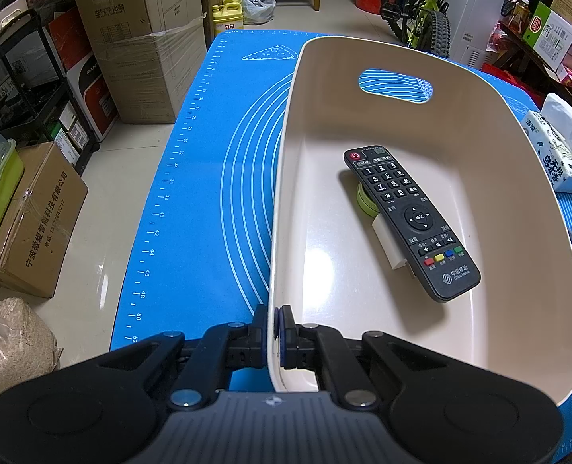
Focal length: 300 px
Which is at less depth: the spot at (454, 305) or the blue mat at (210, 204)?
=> the spot at (454, 305)
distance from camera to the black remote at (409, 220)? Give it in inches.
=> 8.5 inches
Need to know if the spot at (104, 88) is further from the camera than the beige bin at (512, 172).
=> yep
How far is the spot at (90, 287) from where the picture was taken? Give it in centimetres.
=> 66.2 centimetres
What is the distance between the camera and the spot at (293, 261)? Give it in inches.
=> 9.3 inches
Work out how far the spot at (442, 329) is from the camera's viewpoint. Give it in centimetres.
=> 21.6 centimetres
